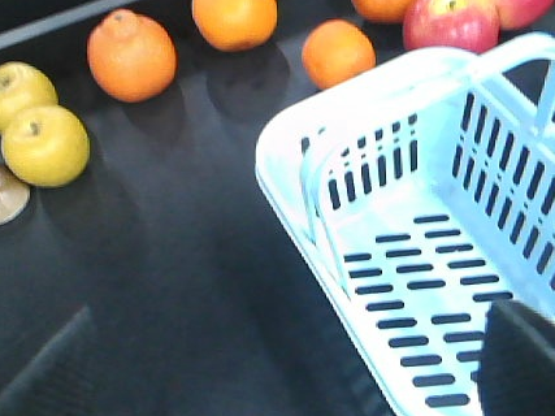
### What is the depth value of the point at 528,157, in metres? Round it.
0.48m

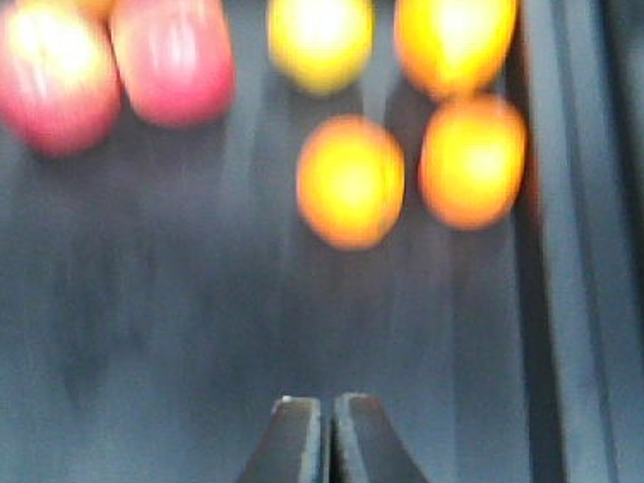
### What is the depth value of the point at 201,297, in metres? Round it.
0.59m

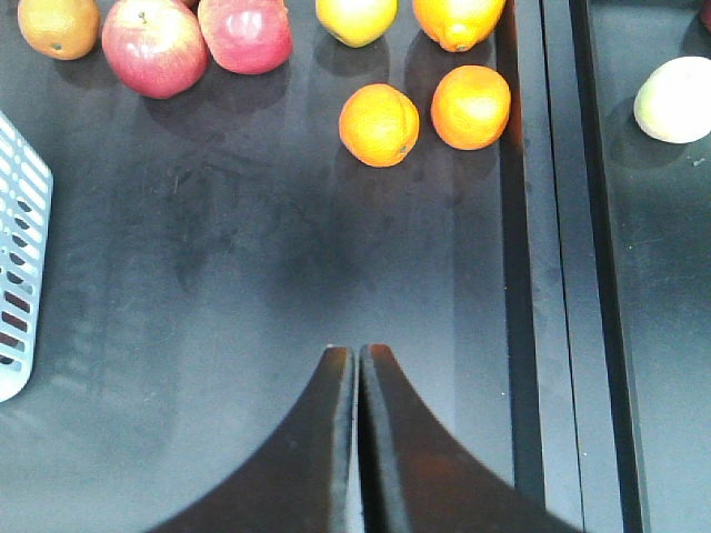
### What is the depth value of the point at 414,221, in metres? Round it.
0.52m

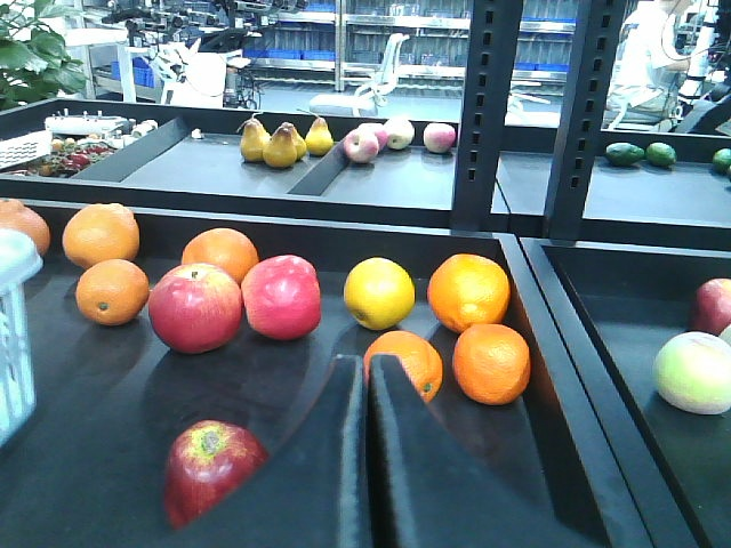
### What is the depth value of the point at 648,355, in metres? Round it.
0.65m

